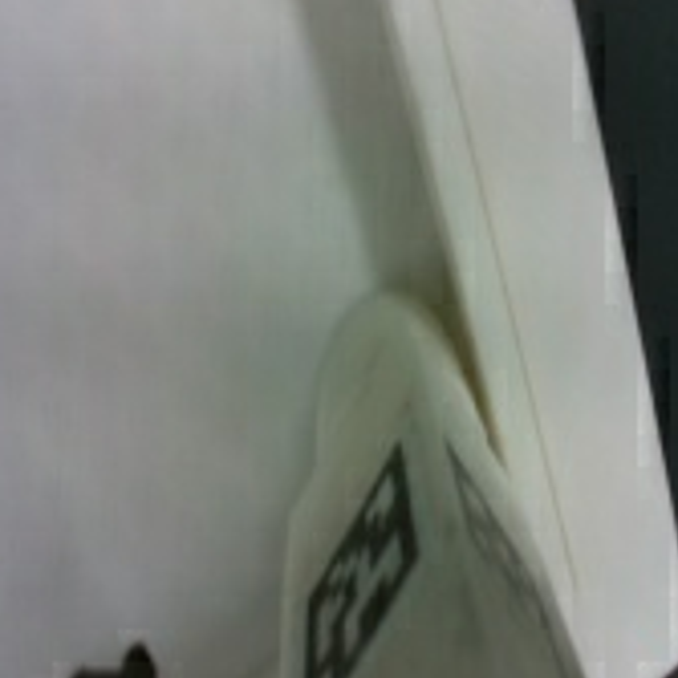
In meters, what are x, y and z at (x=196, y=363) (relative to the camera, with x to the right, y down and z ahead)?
(-0.031, 0.003, 0.144)

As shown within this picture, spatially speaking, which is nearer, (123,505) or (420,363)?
(420,363)

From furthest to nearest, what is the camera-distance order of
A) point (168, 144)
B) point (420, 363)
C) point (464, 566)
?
point (168, 144)
point (420, 363)
point (464, 566)

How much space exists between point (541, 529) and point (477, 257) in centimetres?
3.4

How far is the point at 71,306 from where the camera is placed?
0.464 ft

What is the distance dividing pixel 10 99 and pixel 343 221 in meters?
0.068

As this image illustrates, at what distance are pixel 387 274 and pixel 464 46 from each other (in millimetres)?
40

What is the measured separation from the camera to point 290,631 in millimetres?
99

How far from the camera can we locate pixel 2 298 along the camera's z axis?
0.463ft

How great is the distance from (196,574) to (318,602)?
64 mm

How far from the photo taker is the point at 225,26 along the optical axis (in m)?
0.133

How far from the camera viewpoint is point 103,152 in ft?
0.448

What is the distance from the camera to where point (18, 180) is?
13.7cm

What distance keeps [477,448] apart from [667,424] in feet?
0.228

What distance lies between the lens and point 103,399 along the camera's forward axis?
14.5 centimetres

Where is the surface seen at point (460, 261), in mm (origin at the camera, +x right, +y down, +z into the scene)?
(22, -8, 115)

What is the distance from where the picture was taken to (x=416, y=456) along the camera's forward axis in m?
0.093

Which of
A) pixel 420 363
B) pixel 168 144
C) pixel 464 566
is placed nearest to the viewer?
pixel 464 566

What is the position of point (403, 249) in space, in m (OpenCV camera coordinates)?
(0.014, -0.011, 0.140)

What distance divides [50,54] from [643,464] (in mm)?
125

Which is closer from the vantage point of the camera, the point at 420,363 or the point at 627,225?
the point at 420,363

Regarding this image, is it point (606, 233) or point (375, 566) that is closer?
point (375, 566)

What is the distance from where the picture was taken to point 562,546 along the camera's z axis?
124 millimetres
